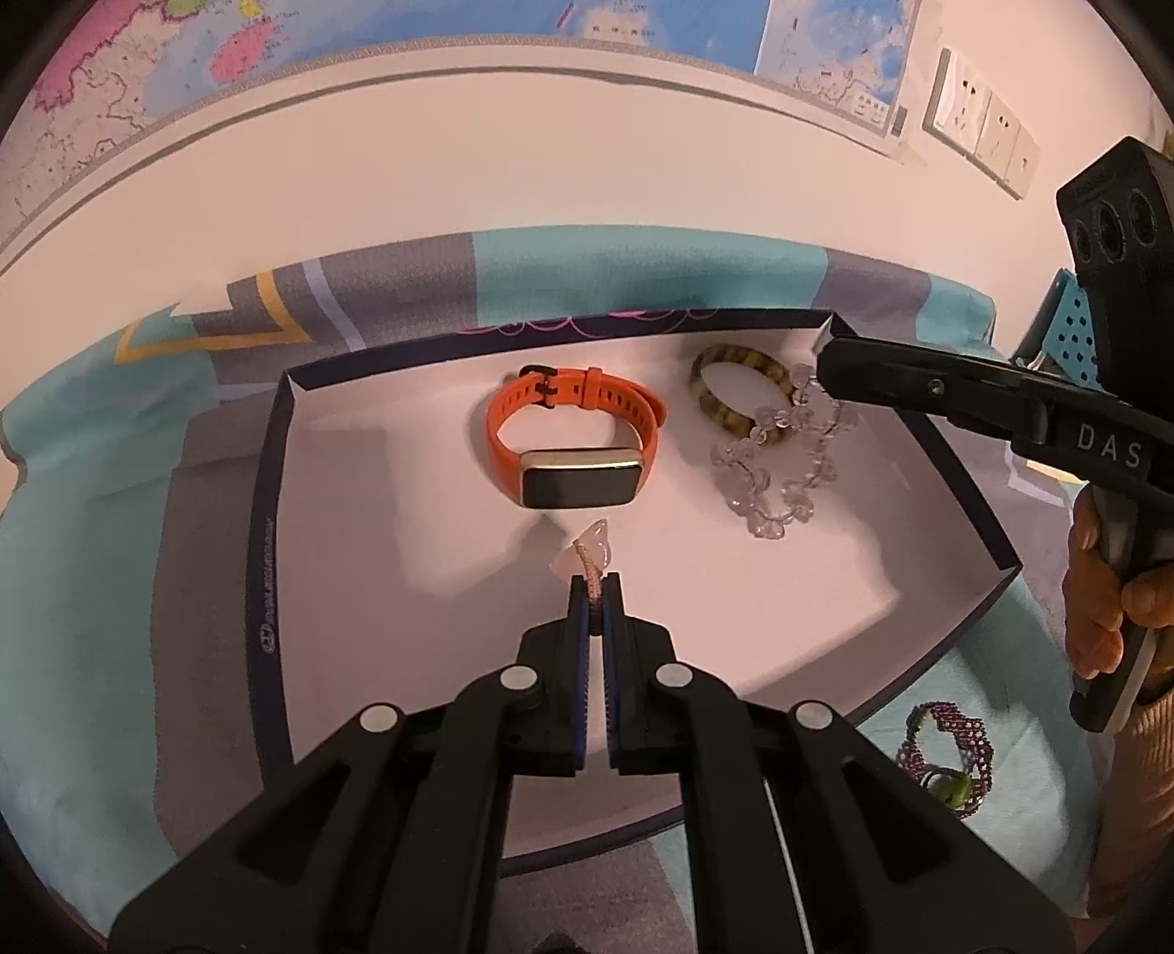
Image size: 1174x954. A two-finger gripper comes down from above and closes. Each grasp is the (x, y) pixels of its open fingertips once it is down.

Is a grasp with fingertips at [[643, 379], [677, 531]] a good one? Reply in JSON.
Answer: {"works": false, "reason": "slips"}

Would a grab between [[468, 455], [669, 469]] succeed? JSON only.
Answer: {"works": true}

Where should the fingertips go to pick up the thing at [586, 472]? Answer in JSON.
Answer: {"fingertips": [[466, 422], [677, 456]]}

